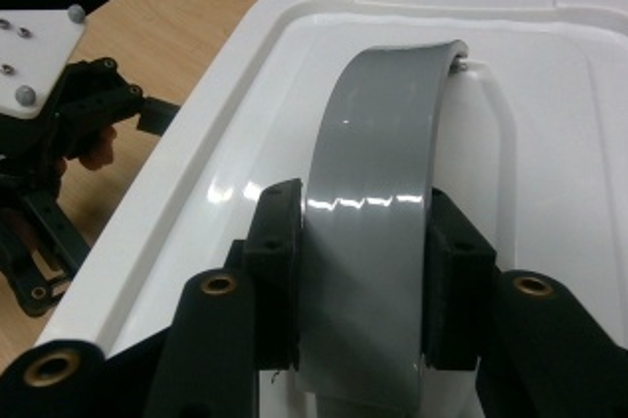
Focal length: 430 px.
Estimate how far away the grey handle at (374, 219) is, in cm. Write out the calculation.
Physical size ≈ 2.5 cm
Edges: (305, 211), (424, 226)
Size in pixels = √((424 - 305)² + (226 - 211)²) = 120 px
Distance from the camera = focal length × physical size / size in pixels = 430 × 2.5 / 120 = 9.0 cm
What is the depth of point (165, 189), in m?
0.161
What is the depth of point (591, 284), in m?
0.117
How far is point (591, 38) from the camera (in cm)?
18.7
